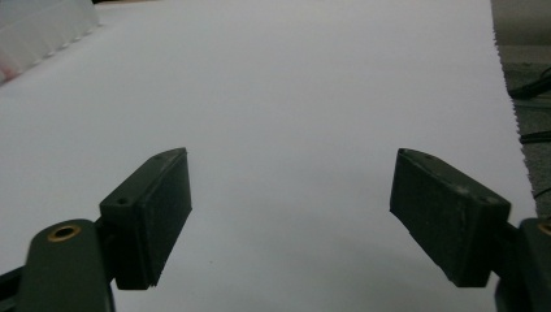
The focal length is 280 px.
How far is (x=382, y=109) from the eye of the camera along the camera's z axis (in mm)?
183

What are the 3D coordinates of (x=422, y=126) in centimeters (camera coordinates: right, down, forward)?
(8.7, -1.7, 16.5)

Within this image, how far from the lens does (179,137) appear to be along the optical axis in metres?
0.20

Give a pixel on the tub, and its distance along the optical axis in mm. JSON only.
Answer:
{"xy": [46, 26], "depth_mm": 384}

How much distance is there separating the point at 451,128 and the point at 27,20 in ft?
1.62

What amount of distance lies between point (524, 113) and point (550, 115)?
76 mm

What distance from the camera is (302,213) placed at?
0.14 m

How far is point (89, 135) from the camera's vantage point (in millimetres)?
233

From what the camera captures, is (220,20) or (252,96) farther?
(220,20)

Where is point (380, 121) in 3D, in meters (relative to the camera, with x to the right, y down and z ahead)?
(0.065, -0.021, 0.175)

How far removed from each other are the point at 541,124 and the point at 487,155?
4.150ft

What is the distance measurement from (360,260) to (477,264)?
5.3 cm

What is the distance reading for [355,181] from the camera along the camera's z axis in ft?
0.48

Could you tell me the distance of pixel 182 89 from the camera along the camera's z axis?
25.8 cm

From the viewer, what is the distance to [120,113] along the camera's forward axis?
9.78 inches

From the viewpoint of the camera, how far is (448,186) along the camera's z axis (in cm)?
7.4

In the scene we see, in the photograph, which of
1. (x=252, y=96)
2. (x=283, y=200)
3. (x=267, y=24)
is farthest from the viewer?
(x=267, y=24)

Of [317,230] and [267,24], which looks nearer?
[317,230]
